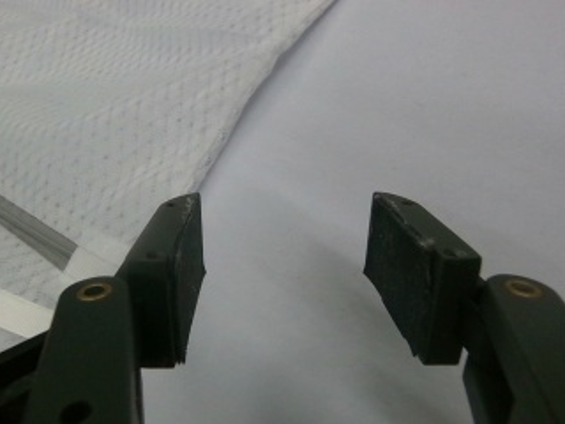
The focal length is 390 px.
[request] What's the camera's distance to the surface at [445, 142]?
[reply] 15.1 cm
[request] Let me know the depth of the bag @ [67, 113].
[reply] 19.8 cm
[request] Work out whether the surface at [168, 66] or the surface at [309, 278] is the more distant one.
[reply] The surface at [168, 66]
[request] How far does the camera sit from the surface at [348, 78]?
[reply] 17.6 cm
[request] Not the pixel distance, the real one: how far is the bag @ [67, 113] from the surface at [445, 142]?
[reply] 18.5 cm
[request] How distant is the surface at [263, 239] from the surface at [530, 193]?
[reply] 9.4 cm
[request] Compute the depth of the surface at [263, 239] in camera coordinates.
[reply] 14.4 cm
